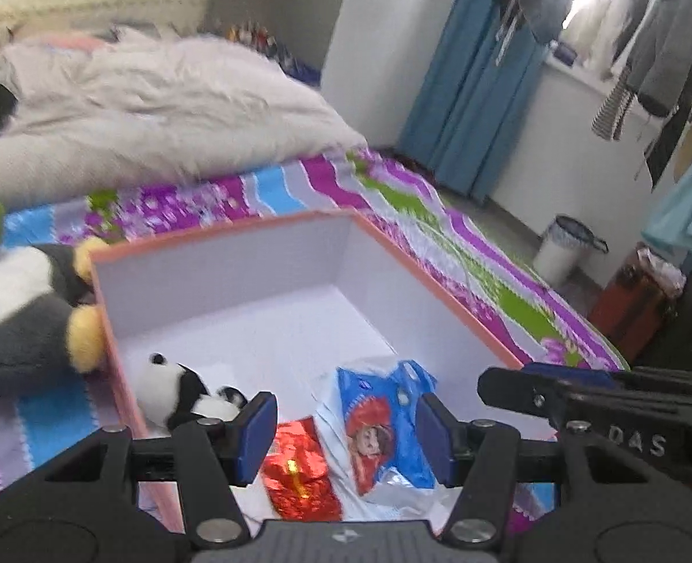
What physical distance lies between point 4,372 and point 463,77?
2421mm

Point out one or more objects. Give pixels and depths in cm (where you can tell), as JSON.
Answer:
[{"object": "small panda plush", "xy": [179, 390], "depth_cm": 33.2}, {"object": "open box", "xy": [291, 252], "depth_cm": 50.1}, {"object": "grey-and-white penguin plush", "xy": [3, 321], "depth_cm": 27.4}, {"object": "bin", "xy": [567, 249], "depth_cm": 190.4}, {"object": "fluffy grey blanket", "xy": [147, 108]}, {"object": "blue printed bag", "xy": [386, 424], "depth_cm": 37.6}]

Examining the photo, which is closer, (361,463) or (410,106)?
(361,463)

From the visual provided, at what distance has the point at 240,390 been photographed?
0.414 m

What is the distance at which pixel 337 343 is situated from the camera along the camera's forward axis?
500 mm

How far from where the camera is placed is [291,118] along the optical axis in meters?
0.936

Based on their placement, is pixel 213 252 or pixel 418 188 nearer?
pixel 213 252

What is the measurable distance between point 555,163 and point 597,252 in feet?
1.691

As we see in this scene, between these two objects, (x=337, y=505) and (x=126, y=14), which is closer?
(x=337, y=505)

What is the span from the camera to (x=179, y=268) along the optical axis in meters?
0.418

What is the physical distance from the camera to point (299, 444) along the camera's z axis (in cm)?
35.2

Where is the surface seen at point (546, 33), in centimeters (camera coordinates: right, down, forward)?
(64.5, -81.6, 112.4)

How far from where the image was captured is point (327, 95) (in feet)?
6.326

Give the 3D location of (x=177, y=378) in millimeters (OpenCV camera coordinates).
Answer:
(-142, 80, 338)

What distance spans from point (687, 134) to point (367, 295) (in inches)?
40.93

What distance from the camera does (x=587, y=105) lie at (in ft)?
5.951

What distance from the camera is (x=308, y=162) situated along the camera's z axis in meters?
0.822

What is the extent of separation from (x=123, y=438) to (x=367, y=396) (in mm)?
334
